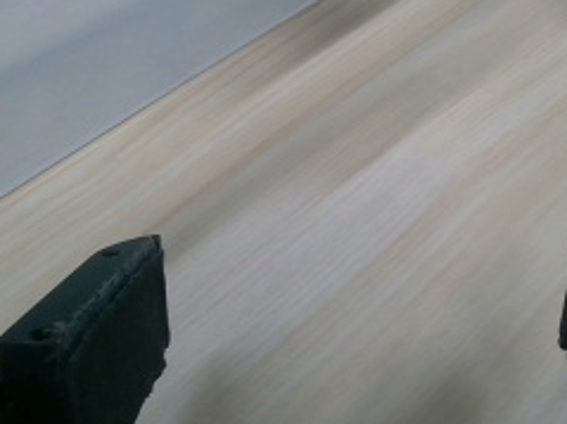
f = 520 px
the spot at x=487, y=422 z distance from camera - 4.5 inches
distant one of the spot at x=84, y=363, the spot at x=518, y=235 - The spot at x=518, y=235
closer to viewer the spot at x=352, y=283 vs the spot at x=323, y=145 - The spot at x=352, y=283
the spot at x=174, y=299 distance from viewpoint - 5.1 inches
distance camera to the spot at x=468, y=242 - 5.4 inches
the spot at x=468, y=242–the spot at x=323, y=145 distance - 2.0 inches
